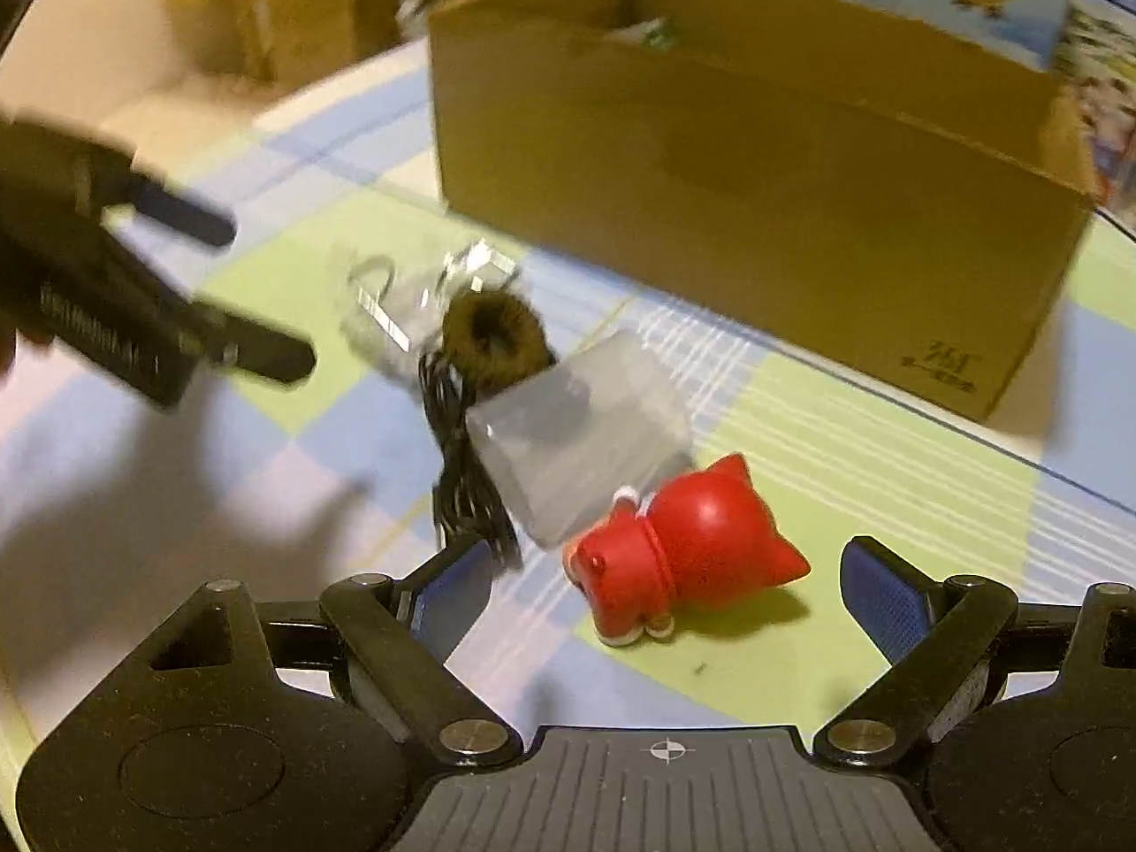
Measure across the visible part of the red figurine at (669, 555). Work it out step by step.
Actual span ≈ 6.4 cm
Edge pixels: (584, 593), (770, 511)
Span in the image = √((770 − 584)² + (593 − 511)²) = 203 px
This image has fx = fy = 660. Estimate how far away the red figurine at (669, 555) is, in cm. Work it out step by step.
Depth = focal length × actual span / span in the image = 660 × 6.4 / 203 = 20.8 cm
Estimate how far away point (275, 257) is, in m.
0.34
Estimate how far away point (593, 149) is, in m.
0.31
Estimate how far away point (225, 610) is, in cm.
7.1
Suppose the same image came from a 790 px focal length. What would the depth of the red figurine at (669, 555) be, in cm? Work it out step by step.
Depth = focal length × actual span / span in the image = 790 × 6.4 / 203 = 24.9 cm
